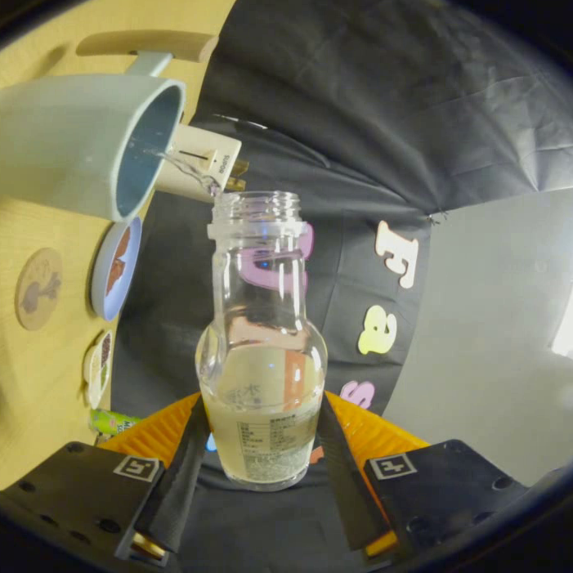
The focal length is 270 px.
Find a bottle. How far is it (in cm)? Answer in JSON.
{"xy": [260, 346], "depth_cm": 10.3}
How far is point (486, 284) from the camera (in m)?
1.16
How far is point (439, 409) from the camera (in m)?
1.22
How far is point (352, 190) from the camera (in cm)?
118.2
